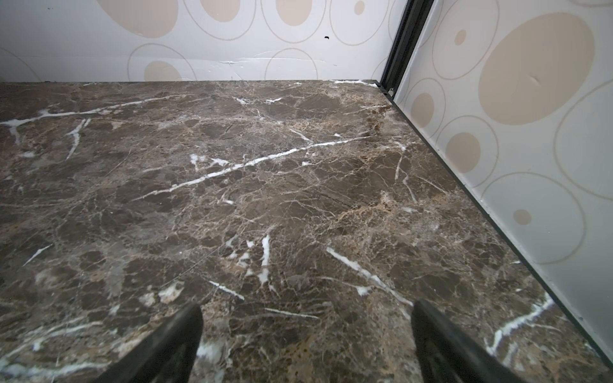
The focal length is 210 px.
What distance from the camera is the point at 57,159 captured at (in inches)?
8.74

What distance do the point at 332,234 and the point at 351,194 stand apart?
0.053 meters

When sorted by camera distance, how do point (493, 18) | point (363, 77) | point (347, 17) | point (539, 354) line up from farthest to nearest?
point (363, 77) → point (347, 17) → point (493, 18) → point (539, 354)

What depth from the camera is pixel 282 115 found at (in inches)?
12.16

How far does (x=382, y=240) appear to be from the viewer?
0.200 meters

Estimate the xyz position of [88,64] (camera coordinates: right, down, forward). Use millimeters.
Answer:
(-344, -183, 338)

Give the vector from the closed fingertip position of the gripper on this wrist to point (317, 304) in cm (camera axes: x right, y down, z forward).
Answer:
(0.9, 3.1, 6.7)

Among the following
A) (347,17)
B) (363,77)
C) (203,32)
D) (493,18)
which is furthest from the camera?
(363,77)

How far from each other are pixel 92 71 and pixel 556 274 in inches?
26.97

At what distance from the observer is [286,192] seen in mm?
224

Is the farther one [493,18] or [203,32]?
[203,32]

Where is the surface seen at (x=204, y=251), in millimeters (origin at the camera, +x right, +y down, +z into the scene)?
(-85, 48, 178)

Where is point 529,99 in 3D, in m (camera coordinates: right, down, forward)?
(0.256, -0.096, 0.245)

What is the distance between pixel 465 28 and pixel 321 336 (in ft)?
1.357

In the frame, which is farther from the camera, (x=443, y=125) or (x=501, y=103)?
(x=443, y=125)

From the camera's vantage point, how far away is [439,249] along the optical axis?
0.200 m

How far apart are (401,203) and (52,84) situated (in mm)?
492

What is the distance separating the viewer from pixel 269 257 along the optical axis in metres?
0.180

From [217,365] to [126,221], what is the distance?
0.452 ft

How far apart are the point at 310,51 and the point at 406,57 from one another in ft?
0.601

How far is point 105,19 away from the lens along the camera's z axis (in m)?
0.307

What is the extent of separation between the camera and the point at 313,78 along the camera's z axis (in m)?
0.428

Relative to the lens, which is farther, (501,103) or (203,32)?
(203,32)

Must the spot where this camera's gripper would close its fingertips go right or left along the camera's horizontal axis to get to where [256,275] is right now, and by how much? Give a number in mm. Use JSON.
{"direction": "left", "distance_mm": 38}

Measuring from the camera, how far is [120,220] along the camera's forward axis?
0.614 feet

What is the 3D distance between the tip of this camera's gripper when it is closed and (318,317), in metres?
0.073

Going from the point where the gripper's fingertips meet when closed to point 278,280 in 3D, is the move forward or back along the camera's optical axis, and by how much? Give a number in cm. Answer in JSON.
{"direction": "forward", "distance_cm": 7.5}
